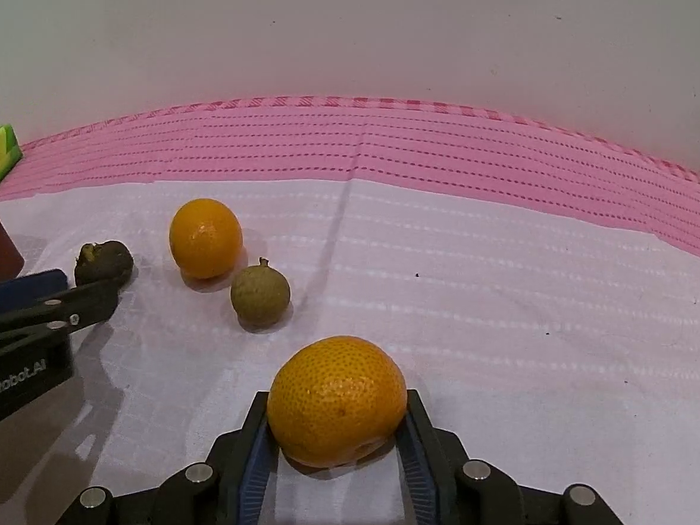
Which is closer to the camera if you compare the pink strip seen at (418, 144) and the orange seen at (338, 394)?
orange

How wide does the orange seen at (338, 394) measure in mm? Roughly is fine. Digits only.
40

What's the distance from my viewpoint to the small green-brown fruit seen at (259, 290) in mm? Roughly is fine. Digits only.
140

